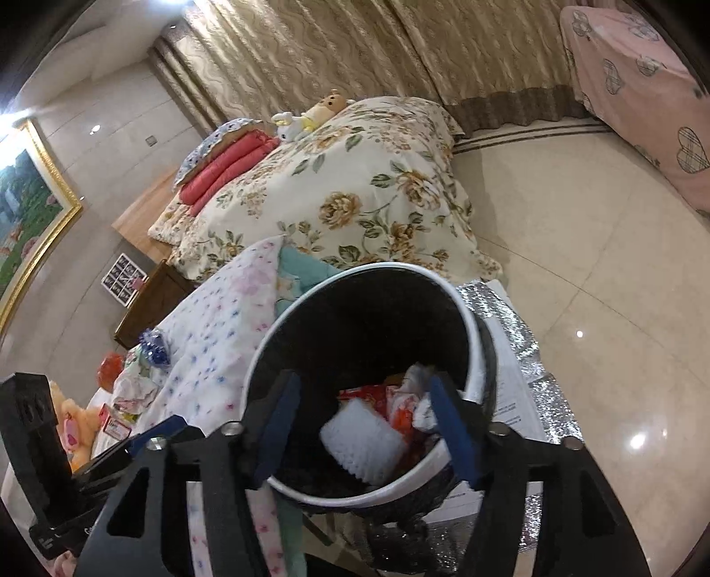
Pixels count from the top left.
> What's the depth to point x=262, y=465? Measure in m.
0.069 m.
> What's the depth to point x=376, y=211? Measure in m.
0.765 m.
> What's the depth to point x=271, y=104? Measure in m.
1.516 m.
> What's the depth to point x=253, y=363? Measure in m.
0.239 m.
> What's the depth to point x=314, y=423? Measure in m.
0.261 m.
